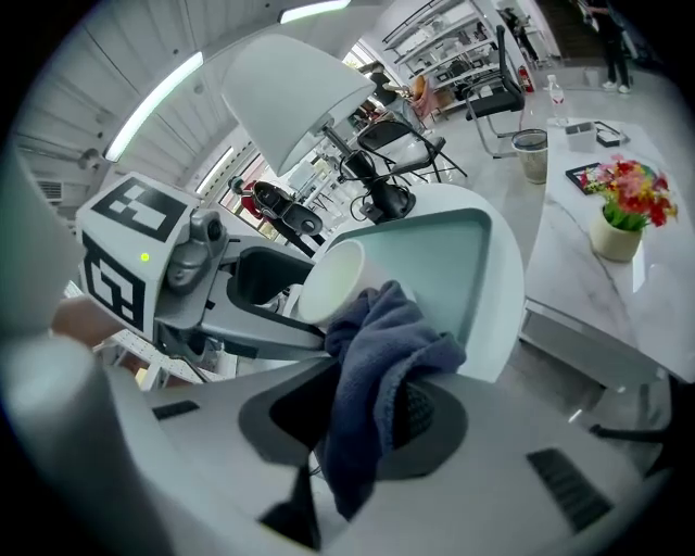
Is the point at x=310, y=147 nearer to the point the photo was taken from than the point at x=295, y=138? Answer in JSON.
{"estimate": false}
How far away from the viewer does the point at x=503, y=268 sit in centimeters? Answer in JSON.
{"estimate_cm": 12.0}
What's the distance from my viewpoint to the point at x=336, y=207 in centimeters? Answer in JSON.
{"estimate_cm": 329.1}
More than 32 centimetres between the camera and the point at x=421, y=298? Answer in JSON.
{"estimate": false}
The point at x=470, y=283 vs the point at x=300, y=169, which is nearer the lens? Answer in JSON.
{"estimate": "point at x=470, y=283"}
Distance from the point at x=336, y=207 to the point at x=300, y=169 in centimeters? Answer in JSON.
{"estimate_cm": 123.0}
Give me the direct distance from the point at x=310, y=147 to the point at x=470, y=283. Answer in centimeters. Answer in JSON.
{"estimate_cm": 31.1}
